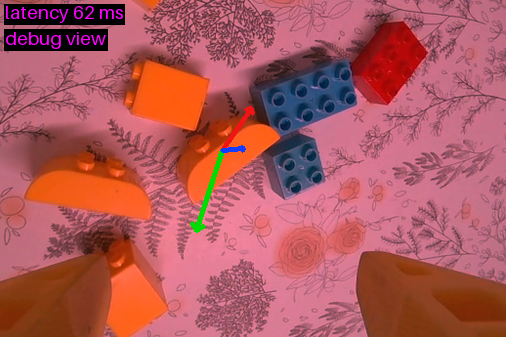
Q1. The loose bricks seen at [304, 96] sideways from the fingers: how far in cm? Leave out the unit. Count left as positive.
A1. -4.5

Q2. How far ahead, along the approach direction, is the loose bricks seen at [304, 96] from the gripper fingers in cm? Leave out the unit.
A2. 14.9

